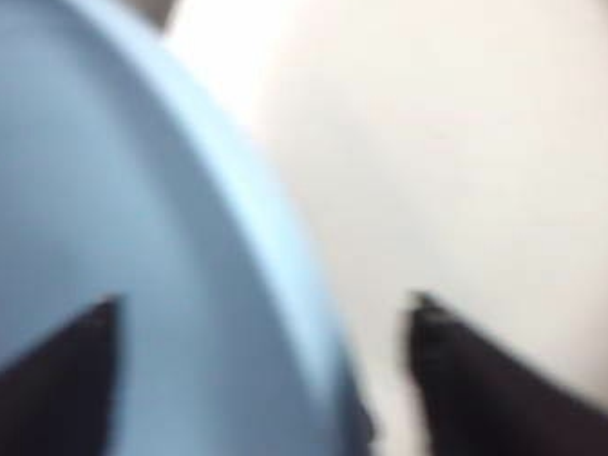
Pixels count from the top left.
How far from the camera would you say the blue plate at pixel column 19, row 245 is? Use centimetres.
18.1 centimetres, roughly.

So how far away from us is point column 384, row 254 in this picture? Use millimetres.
It's about 270 millimetres away.

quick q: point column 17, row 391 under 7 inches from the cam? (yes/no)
yes

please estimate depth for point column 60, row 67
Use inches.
6.4 inches from the camera.

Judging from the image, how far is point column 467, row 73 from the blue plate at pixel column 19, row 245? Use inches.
I get 5.3 inches.

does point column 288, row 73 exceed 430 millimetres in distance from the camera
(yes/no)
no

